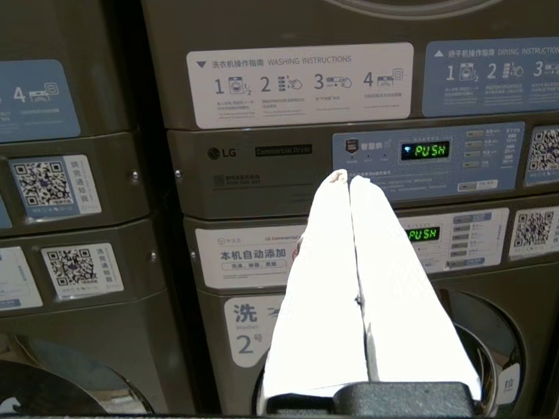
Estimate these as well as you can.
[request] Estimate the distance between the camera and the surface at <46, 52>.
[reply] 0.488 m.
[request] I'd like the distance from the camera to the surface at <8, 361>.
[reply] 0.674 m.
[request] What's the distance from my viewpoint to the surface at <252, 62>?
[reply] 0.484 m.
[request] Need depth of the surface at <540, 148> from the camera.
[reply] 0.539 m.
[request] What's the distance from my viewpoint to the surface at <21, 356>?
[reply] 0.668 m.
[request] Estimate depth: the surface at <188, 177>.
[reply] 0.557 m.
